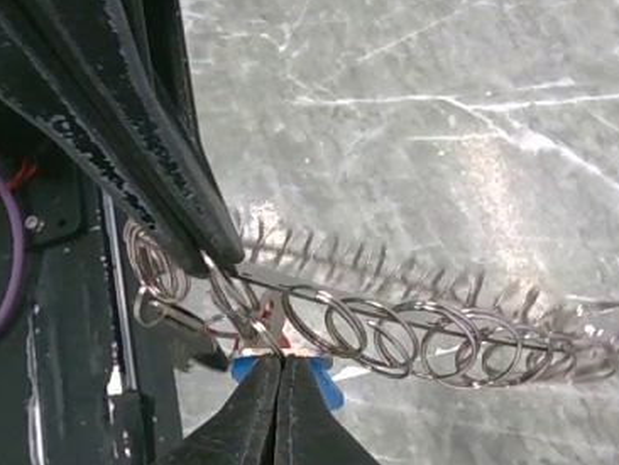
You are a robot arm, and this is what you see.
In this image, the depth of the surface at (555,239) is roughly 15.6 in.
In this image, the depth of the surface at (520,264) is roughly 15.6 in.
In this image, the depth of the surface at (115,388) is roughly 17.3 in.
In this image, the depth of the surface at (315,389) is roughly 4.6 in.
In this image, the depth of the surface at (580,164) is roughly 16.1 in.
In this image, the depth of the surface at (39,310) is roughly 18.5 in.
